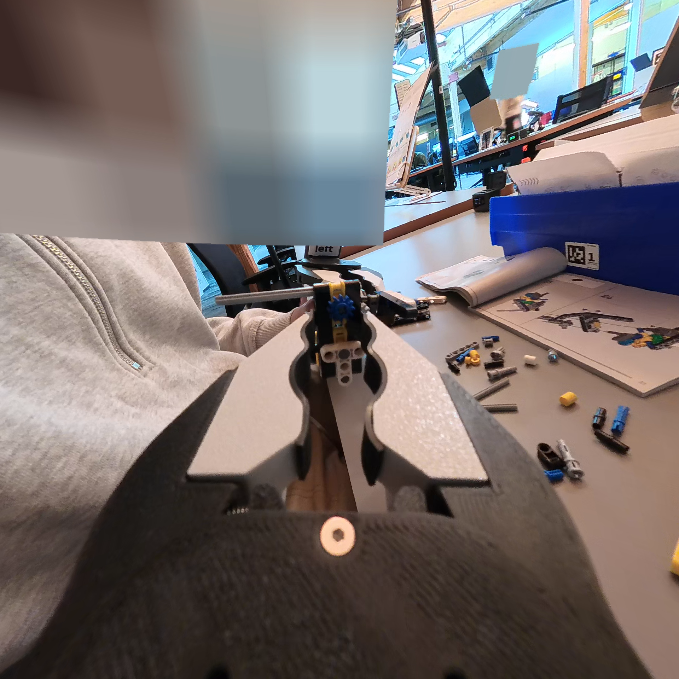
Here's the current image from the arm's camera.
The distance from the grey axle located at x=264, y=295 to the blue gear located at x=340, y=307 is 52 mm.
From the look of it, the blue gear located at x=340, y=307 is 140 mm from the camera.
The distance separating the spot at x=376, y=469 and the spot at x=331, y=499 is roughly 163 mm.
Relative to the camera, the spot at x=39, y=278 sits at a depth of 150 mm.
Between the grey axle located at x=264, y=295 and the spot at x=331, y=499, the greater distance from the camera belongs to the spot at x=331, y=499.
When the spot at x=376, y=469 and the spot at x=53, y=534 are compared by distance to the camera, the closer is the spot at x=376, y=469.
The 3D distance between the spot at x=39, y=278 and the spot at x=53, y=534 comes to 124 mm.
The range from the camera to the spot at x=18, y=520 is 104 mm.
